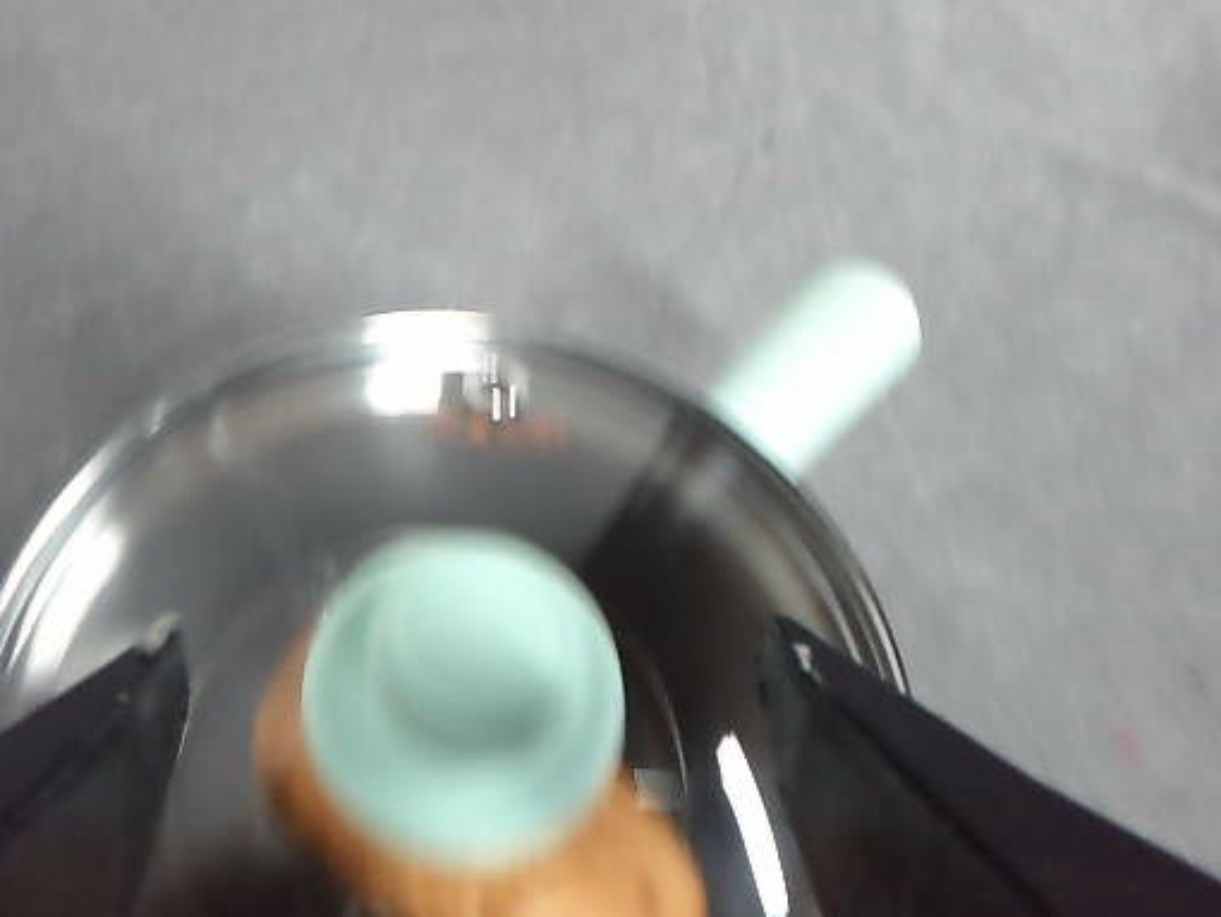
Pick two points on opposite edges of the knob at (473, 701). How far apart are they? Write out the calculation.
Actual size ~ 4.8 cm
Edges: (300, 701), (623, 701)
Size in the image = 623 - 300 = 323 px
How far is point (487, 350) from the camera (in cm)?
21.8
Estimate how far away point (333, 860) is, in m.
0.184
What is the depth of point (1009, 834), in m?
0.078
